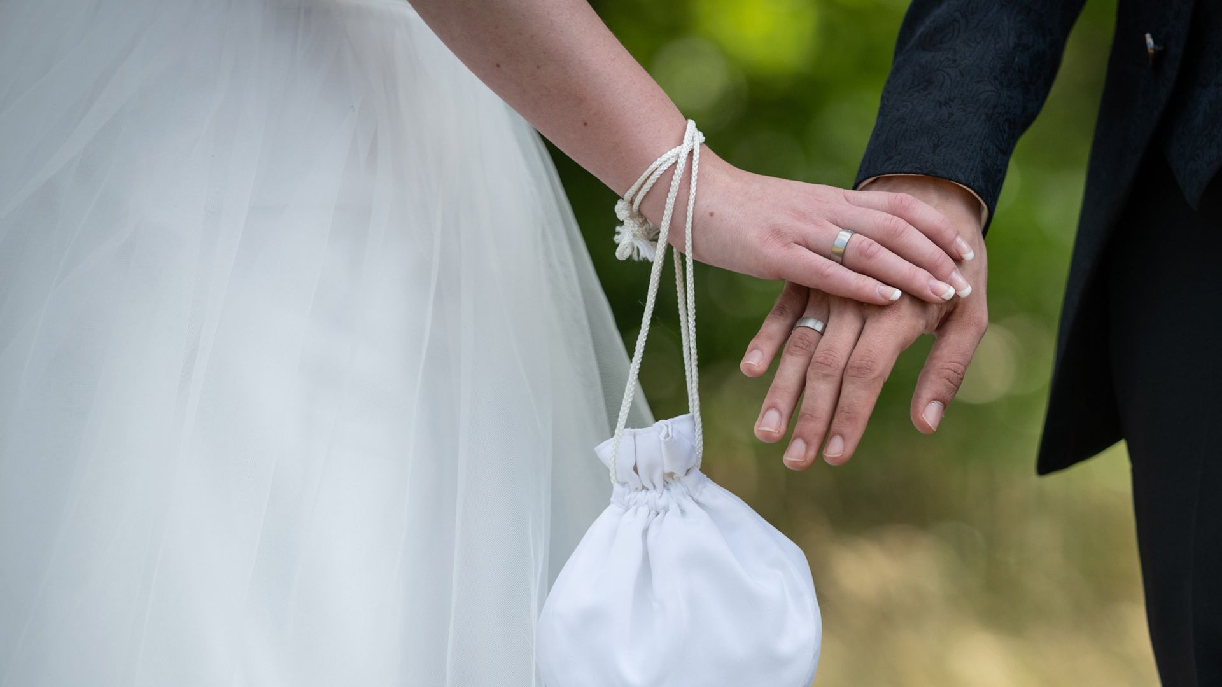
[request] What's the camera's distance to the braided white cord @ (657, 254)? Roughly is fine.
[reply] about 62 cm
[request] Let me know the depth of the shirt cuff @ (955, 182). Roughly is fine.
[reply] about 69 cm
